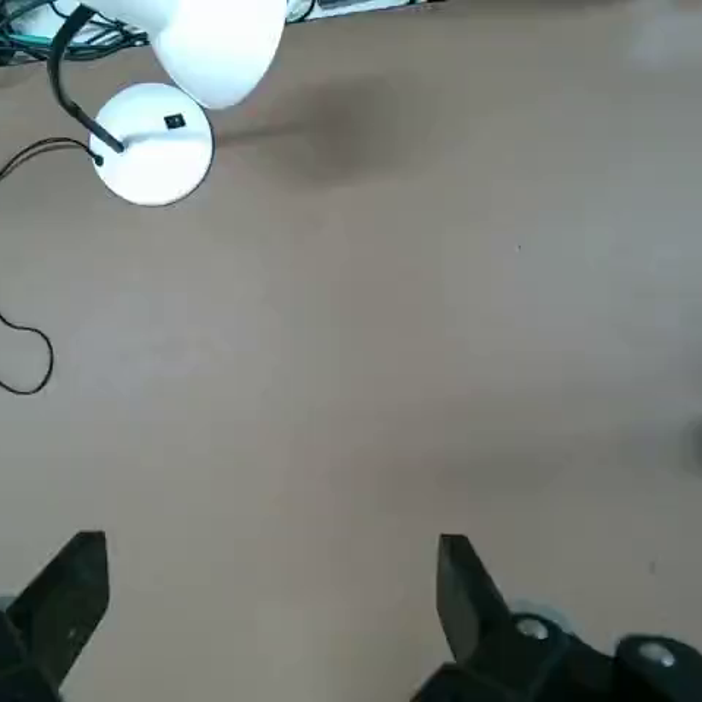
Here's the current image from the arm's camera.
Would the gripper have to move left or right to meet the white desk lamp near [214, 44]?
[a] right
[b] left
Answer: b
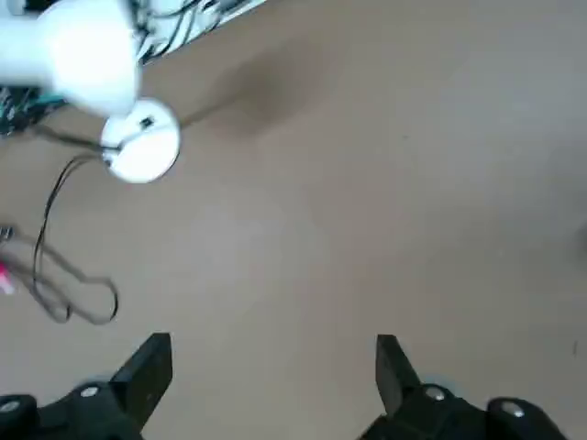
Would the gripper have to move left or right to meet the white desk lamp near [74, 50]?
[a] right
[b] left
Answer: b
